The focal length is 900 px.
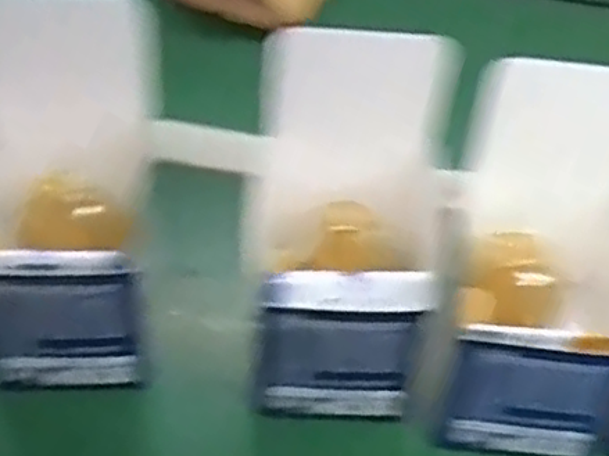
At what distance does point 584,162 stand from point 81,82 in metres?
0.25

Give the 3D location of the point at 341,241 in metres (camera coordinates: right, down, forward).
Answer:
(0.019, 0.007, 0.460)

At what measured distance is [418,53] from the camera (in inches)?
16.46

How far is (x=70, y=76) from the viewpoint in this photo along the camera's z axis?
1.454 ft

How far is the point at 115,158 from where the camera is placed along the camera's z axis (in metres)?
0.47

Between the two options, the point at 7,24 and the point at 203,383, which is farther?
the point at 203,383

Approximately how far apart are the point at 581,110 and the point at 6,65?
0.895 feet

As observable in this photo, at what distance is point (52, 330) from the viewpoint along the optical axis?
0.44 metres

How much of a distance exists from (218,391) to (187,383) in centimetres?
1.7

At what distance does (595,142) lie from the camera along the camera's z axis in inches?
16.44

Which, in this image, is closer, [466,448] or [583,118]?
[583,118]

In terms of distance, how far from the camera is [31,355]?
1.496 ft

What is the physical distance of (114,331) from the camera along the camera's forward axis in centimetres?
44.5

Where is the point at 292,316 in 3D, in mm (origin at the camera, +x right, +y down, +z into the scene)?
(-6, 41, 423)

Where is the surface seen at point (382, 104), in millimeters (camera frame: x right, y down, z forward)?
(37, -59, 430)

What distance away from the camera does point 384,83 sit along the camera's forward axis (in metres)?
0.42

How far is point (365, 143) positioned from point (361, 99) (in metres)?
0.02

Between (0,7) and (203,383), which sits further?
(203,383)

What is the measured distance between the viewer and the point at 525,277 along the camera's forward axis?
0.43m

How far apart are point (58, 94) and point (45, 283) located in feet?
0.31

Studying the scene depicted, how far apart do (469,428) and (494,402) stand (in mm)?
24
